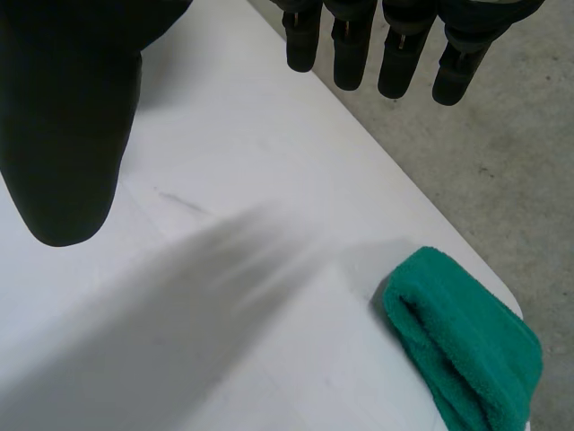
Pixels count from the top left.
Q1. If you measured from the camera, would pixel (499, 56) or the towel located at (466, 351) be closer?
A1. The towel located at (466, 351) is closest.

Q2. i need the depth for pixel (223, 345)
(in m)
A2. Maybe 0.243 m.

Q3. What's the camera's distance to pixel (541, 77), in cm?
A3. About 54.6 cm.

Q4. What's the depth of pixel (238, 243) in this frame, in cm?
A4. 30.7 cm.

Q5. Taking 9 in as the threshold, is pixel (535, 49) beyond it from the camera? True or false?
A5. True

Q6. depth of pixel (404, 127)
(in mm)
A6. I'd say 675 mm.

